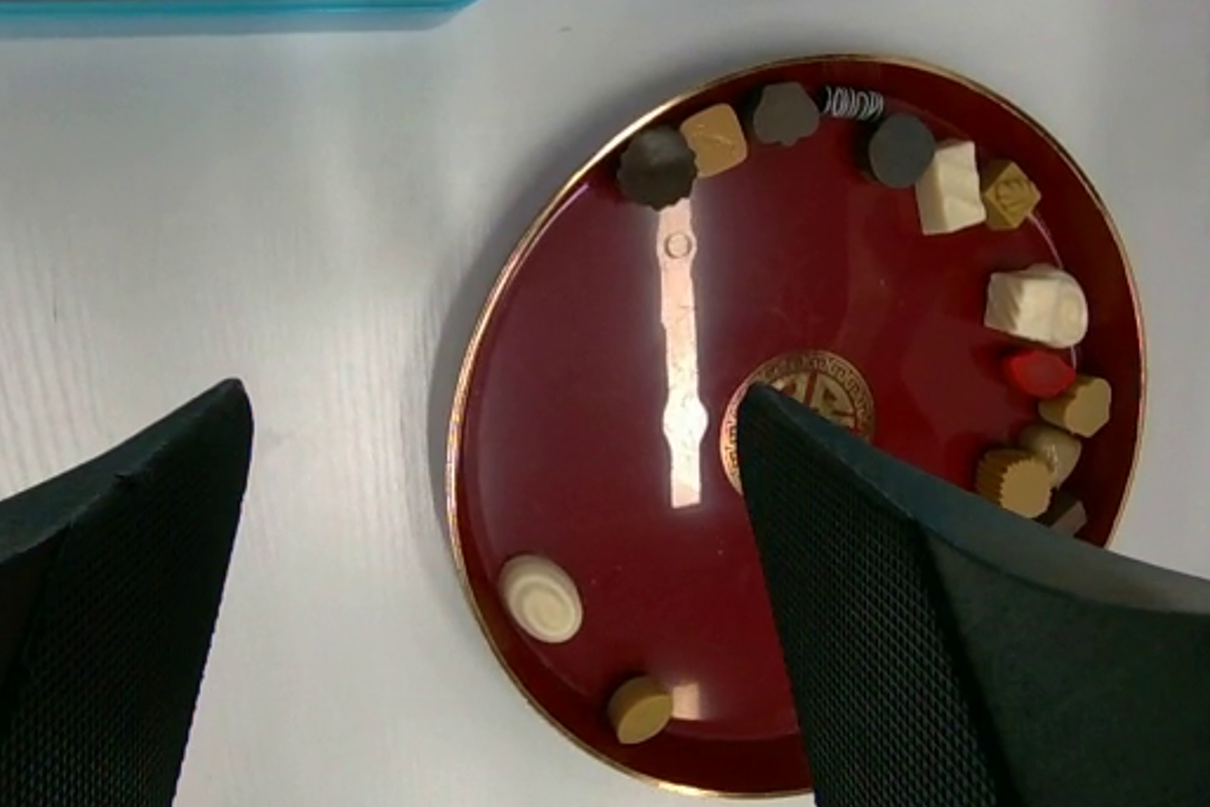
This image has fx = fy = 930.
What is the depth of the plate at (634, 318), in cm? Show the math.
Physical size ≈ 29.5 cm
Edge pixels: (491, 644), (1074, 163)
Size in the image = √((1074 − 491)² + (644 − 163)²) = 756 px
Distance = focal length × physical size ÷ size in the image = 930 × 29.5 ÷ 756 = 36.3 cm
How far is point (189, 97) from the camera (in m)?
0.31
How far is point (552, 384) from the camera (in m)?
0.35
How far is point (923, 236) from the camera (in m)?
0.38
